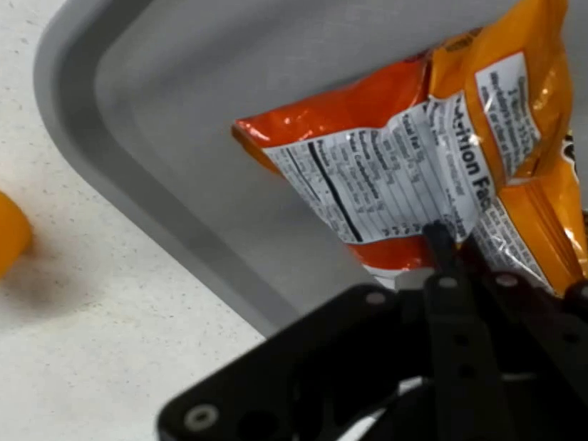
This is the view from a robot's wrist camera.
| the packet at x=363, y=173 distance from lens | 15.6 cm |
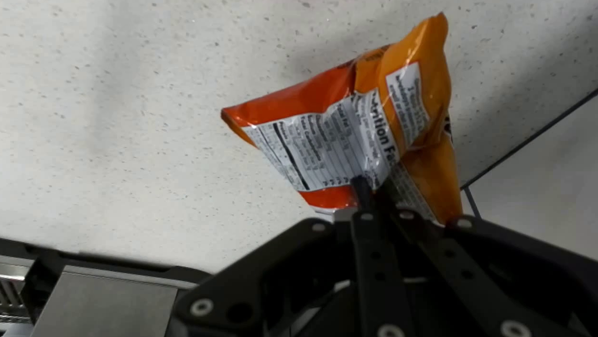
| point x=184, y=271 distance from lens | 47.0 cm |
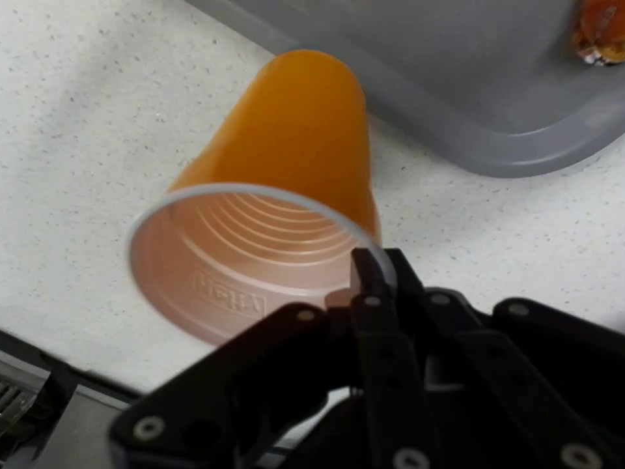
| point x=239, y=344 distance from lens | 10.7 cm |
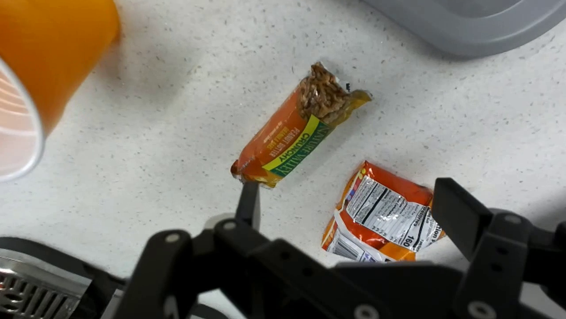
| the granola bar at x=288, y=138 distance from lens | 24.5 cm |
